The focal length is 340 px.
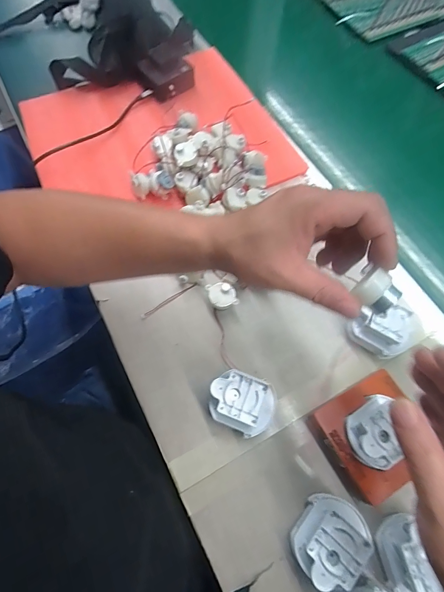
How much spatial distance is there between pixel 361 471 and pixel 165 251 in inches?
11.33

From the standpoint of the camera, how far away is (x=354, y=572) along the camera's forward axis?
0.934 feet

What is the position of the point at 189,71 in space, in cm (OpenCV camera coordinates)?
(-5.6, -38.3, 57.5)

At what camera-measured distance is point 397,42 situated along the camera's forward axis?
691 millimetres

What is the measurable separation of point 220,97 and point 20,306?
53.0 centimetres

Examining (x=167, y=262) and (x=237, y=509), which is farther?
(x=237, y=509)

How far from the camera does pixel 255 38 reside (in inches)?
51.32

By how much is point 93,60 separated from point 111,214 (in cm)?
43.5

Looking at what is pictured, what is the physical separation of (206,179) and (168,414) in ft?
1.045

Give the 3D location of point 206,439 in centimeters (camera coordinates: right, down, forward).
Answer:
(-1.7, 15.7, 37.0)

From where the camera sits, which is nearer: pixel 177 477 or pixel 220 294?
pixel 177 477

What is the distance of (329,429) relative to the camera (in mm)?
351

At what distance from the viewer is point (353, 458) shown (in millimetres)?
342

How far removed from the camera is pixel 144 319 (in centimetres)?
42.2

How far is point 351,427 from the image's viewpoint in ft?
1.138

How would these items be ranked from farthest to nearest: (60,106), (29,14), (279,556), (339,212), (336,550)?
(29,14) → (60,106) → (279,556) → (336,550) → (339,212)

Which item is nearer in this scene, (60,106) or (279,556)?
(279,556)

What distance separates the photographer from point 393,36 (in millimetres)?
698

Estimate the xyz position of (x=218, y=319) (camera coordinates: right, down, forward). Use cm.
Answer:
(-0.5, 3.0, 42.2)

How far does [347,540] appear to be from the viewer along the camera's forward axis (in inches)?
11.58

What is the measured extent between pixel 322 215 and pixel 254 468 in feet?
0.902

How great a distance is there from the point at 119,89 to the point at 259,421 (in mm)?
577

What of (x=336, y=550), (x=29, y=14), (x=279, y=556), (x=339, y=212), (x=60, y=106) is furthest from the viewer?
(x=29, y=14)
